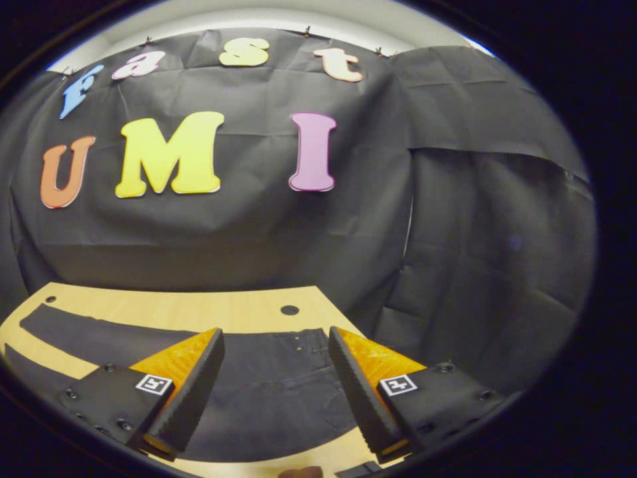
So which is further, point (409, 130) or point (205, 143)? Tell me briefly. Answer: Farther: point (409, 130)
What depth would a depth sensor at the camera report for point (189, 162)? Round it. Tell me briefly. Answer: About 50 centimeters from the camera.
Which one is farther, camera-wise: point (277, 327) or point (323, 283)? Tell me briefly. Answer: I think point (323, 283).
Find the depth of point (360, 106). Round it. Tell me briefly. Answer: Roughly 69 centimeters from the viewpoint.
What distance separates point (395, 174) from the camera? Round it. Tell me briefly. Answer: 83 centimeters from the camera.
